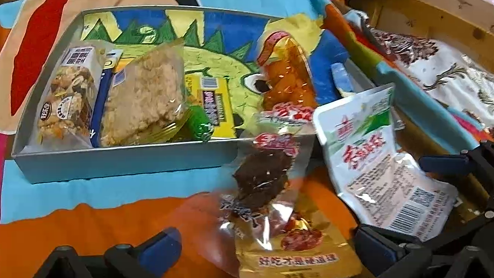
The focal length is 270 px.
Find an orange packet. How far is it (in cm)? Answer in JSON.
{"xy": [288, 78], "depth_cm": 26.2}
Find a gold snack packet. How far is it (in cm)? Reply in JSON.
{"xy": [296, 257], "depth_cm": 13.1}
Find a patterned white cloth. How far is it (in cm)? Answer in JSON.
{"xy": [487, 92], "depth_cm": 33.5}
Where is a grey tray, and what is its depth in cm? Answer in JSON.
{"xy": [119, 162], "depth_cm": 16.7}
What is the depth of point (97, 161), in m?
0.16
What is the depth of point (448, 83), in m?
0.35
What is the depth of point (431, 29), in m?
0.48
